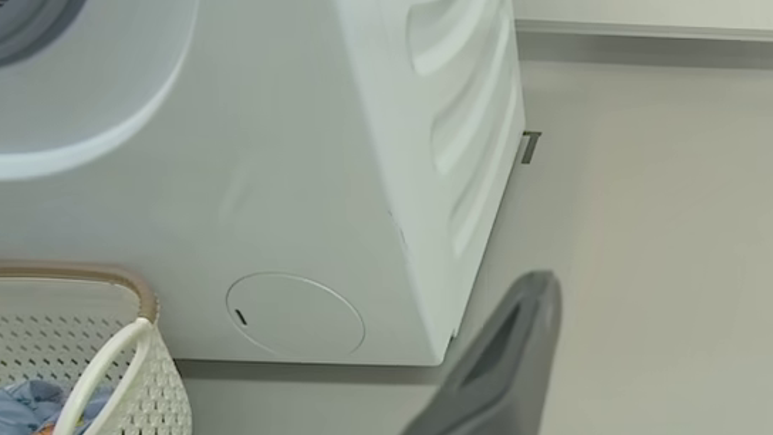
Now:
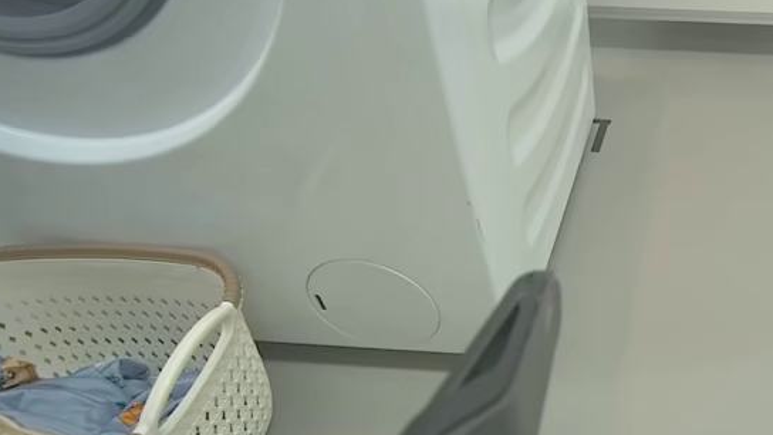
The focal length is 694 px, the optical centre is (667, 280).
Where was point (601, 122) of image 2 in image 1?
[531, 135]
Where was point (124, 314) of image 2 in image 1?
[34, 335]
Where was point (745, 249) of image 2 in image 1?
[673, 256]
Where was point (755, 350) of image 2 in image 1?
[683, 354]
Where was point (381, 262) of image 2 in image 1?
[303, 275]
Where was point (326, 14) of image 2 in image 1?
[239, 29]
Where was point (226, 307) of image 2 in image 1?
[142, 323]
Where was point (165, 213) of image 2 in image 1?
[76, 230]
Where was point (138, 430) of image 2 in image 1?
out of view
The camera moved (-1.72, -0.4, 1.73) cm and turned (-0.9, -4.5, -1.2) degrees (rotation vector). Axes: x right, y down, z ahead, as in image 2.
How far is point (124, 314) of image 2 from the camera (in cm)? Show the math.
Match in image 1: (34, 335)
Lens distortion: too large to triangulate
Depth ≈ 58.9 cm
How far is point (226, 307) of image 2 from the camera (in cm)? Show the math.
Match in image 1: (142, 323)
Lens distortion: small
Corrected for the turn = (142, 323) rotated by (0.9, 4.5, 1.2) degrees = (223, 300)
Parallax in y = 300 − 307 = -7 px, too small to triangulate
Depth ≈ 50.4 cm
